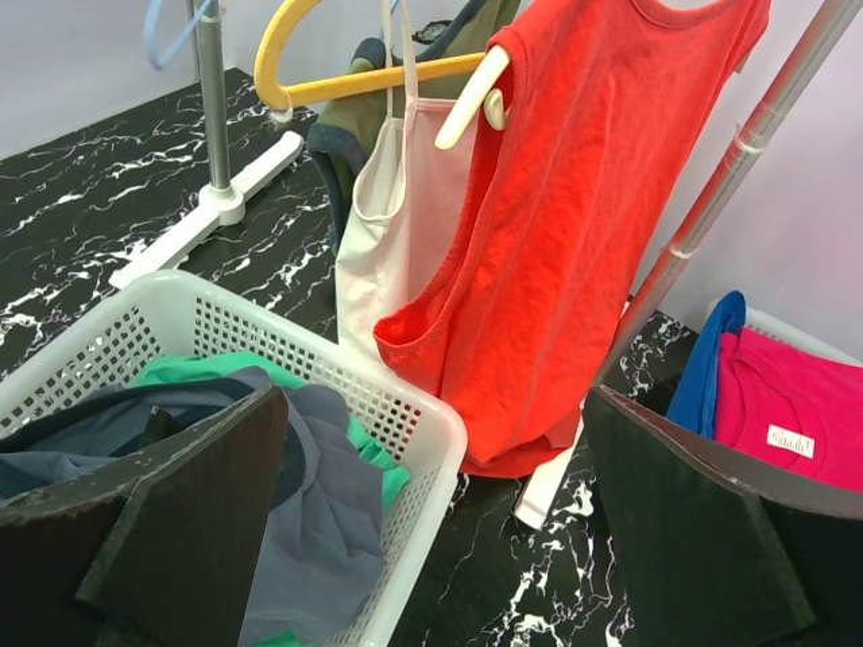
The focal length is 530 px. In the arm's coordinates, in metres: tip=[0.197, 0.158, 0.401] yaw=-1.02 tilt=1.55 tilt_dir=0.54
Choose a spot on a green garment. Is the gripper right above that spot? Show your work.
Green garment: pixel (178, 370)
Spot straight below the gripper: (352, 610)
Offset right in the image ≈ -0.175 m
Offset up in the image ≈ 0.197 m
Image right, in the arm's axes = (cos(yaw), sin(yaw)) = (cos(-1.02), sin(-1.02)) = (0.523, -0.852)
Image up, in the arm's axes = (-sin(yaw), cos(yaw)) = (0.852, 0.523)
Move = offset right × image right + offset up × image up = -0.175 × (0.523, -0.852) + 0.197 × (0.852, 0.523) = (0.076, 0.252) m
Target = tip + move = (0.197, 0.158) + (0.076, 0.252) = (0.273, 0.410) m
Distance to move = √(0.076² + 0.252²) = 0.263 m
Lined up (within 0.02 m)? 0.263 ≥ 0.02, so no
